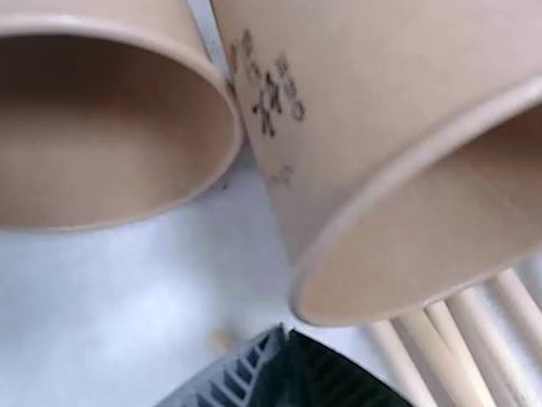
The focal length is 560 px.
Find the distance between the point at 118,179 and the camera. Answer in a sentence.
The point at 118,179 lies at roughly 15.3 centimetres from the camera.
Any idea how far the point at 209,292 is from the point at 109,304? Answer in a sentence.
Going straight from the point at 209,292 to the point at 109,304 covers 2.7 centimetres.
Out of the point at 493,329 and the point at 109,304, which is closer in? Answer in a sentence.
Of the point at 493,329 and the point at 109,304, the one in front from the camera's view is the point at 493,329.
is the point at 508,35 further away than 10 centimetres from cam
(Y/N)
N
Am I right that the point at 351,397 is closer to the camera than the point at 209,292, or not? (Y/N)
Y
